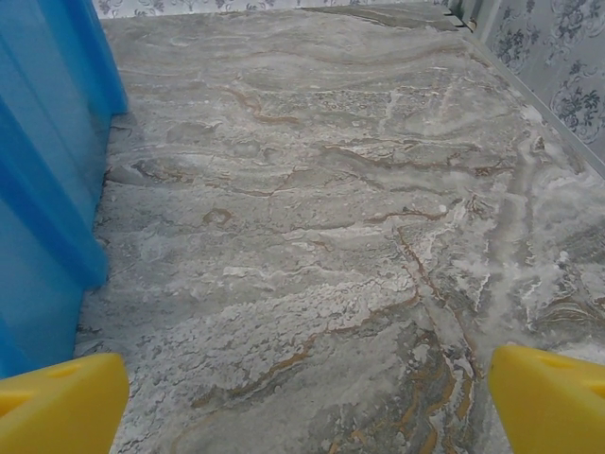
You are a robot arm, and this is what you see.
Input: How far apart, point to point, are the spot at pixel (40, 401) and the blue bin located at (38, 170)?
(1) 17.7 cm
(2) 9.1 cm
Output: 2
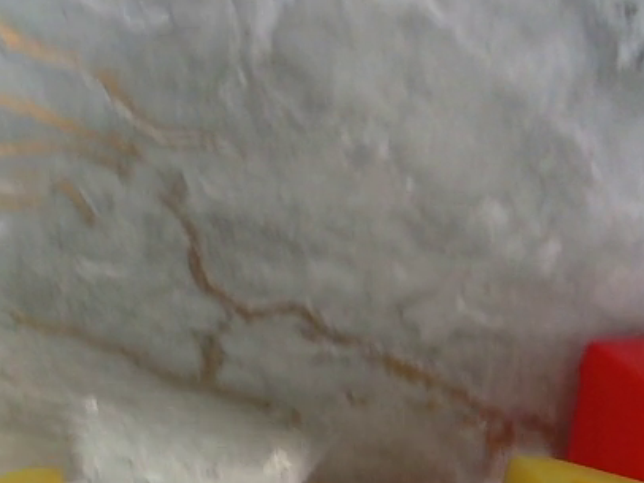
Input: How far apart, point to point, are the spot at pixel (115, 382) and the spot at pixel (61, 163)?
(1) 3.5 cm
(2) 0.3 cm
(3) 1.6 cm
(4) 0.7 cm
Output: 1
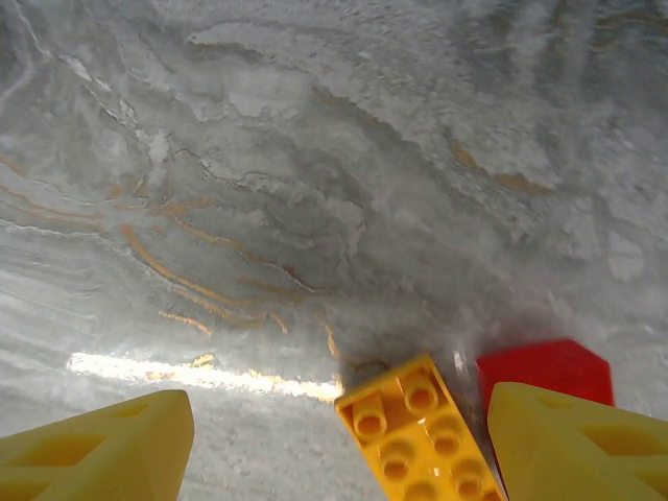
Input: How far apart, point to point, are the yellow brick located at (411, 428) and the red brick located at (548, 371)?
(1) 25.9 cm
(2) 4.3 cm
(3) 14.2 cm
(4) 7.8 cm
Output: 2
